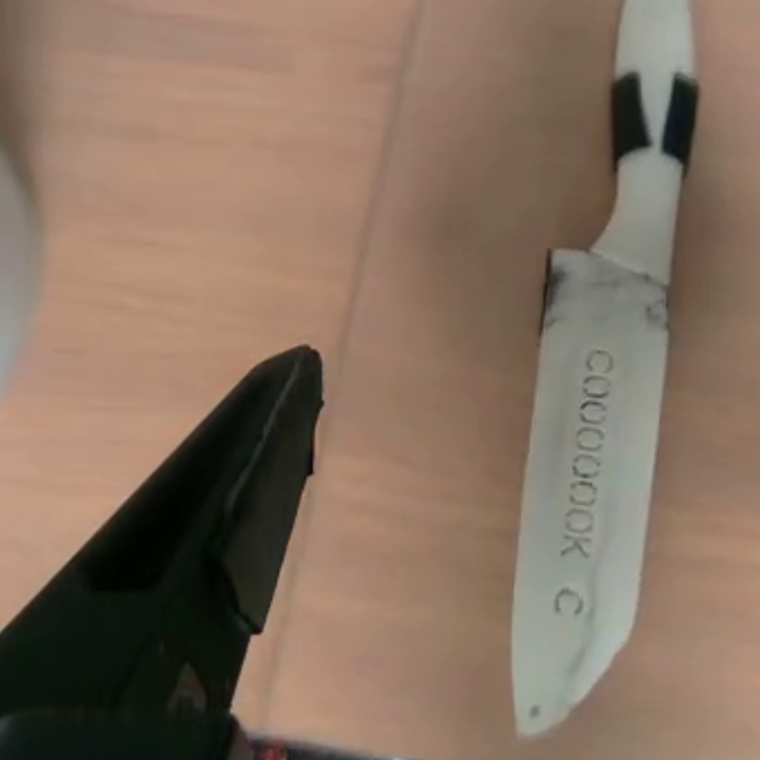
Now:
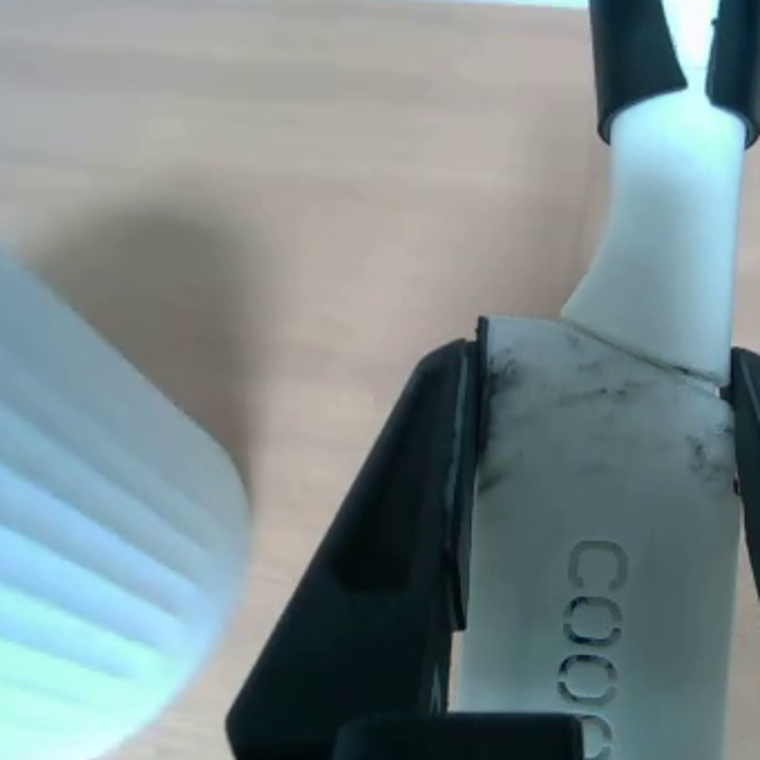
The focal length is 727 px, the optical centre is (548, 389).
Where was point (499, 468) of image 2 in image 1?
moved
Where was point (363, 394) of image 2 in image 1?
[166, 65]
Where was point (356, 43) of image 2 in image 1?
out of view
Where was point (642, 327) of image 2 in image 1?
moved
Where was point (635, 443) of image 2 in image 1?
moved
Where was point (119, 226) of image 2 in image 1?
out of view
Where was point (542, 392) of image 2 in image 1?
moved
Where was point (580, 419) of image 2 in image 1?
moved
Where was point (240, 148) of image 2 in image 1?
out of view
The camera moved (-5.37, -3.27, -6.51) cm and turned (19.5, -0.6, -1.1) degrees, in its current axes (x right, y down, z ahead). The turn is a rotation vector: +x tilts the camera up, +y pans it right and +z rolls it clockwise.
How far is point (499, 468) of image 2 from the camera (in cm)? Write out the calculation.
In image 1: it moved, so can't triangulate
Depth ≈ 11.2 cm
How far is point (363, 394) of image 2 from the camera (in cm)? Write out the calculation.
In image 1: (166, 65)
Lens distortion: small
Without the rotation = (166, 65) rotated by (-19.5, 0.6, 1.1) degrees = (211, 326)
Parallax in x = 211 - 363 = -152 px
Pixels from centre = 211 - 548 = -337 px
Depth = (focal length × move right - pixels from centre × move ahead) / parallax = (727 × (-5.37) - (-337) × (-6.51)) / (-152) = (-3903.99 - 2193.87) / (-152) = -6097.86 / (-152) = 40.1 cm
